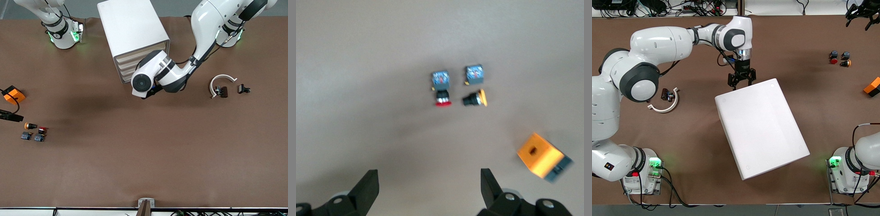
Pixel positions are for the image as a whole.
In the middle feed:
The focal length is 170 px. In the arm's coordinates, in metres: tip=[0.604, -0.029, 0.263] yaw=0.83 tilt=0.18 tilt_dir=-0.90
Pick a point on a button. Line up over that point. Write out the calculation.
Button: at (442, 100)
Going straight down, the gripper lands at: (438, 104)
Error right in the picture ≈ 0.010 m
Error up in the picture ≈ 0.012 m
Picture right, in the arm's axes = (cos(yaw), sin(yaw)) = (cos(0.83), sin(0.83)) = (0.675, 0.738)
Picture up, in the arm's axes = (-sin(yaw), cos(yaw)) = (-0.738, 0.675)
Move = error right × picture right + error up × picture up = 0.010 × (0.675, 0.738) + 0.012 × (-0.738, 0.675) = (-0.002, 0.015) m
Goal = tip + move = (0.604, -0.029) + (-0.002, 0.015) = (0.602, -0.014) m
Distance to move = √((-0.002)² + 0.015²) = 0.015 m
Lined up before moving (within 0.02 m)? 0.015 < 0.02, so yes
